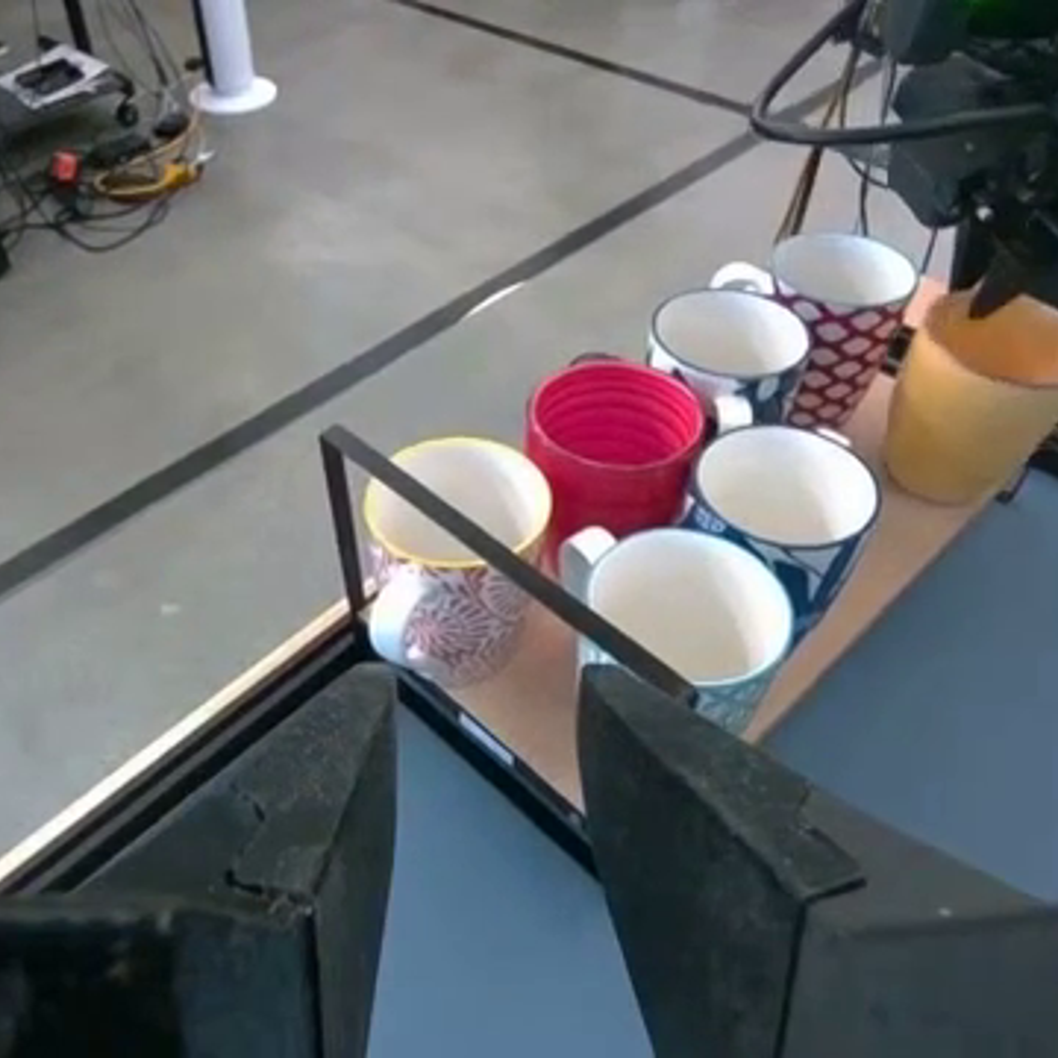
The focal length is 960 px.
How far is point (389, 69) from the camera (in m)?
3.53
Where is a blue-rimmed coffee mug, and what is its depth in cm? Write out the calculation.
Pixel: (783, 489)
Edges: (722, 437), (850, 571)
Apparent size = sqrt((850 - 722)^2 + (571 - 437)^2) = 185 px
True size ≈ 8.5 cm
Distance = focal length * true size / apparent size = 960 * 8.5 / 185 = 44.1 cm
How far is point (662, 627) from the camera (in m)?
0.39
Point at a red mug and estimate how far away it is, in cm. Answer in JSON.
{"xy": [612, 415], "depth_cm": 50.0}
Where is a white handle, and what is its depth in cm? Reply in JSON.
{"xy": [742, 277], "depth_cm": 57.1}
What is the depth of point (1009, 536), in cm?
61.4
